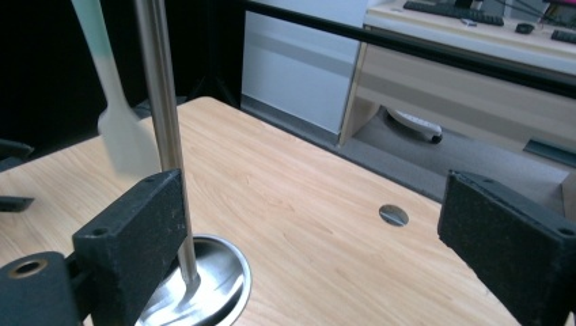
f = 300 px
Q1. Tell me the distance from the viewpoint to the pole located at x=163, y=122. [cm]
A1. 22.1cm.

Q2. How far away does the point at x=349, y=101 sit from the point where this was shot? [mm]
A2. 1558mm.

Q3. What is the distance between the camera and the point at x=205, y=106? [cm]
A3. 72.9cm.

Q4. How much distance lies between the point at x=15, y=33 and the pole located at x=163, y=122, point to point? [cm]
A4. 135.8cm.

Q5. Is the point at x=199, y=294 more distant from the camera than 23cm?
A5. Yep.

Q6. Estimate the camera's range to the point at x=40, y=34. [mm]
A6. 1166mm.

